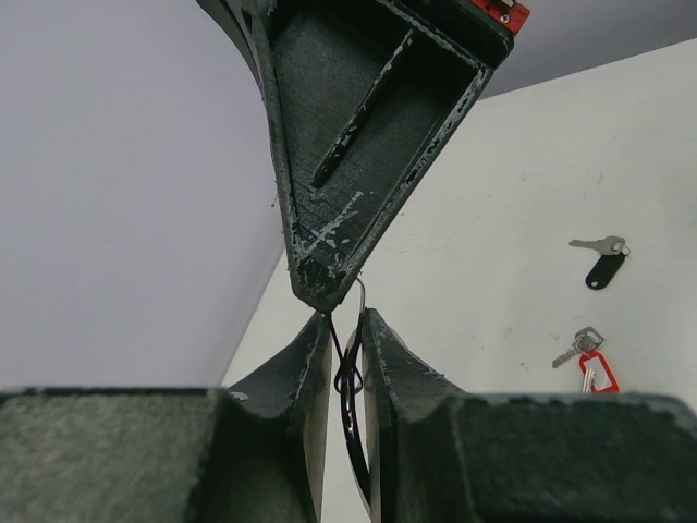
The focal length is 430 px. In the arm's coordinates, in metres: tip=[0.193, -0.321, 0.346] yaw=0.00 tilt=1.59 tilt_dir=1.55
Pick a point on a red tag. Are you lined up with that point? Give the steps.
Red tag: at (603, 380)
Spot straight below the gripper: (581, 501)
Offset right in the image ≈ 0.050 m
Offset up in the image ≈ 0.090 m
Image right, in the arm's axes = (cos(yaw), sin(yaw)) = (cos(0.00), sin(0.00)) = (1.000, 0.000)
Image up, in the arm's axes = (-sin(yaw), cos(yaw)) = (0.000, 1.000)
Move = offset right × image right + offset up × image up = 0.050 × (1.000, 0.000) + 0.090 × (0.000, 1.000) = (0.050, 0.090) m
Goal = tip + move = (0.193, -0.321) + (0.050, 0.090) = (0.243, -0.231) m
Distance to move = √(0.050² + 0.090²) = 0.103 m
Lined up (within 0.02 m)? 0.103 ≥ 0.02, so no
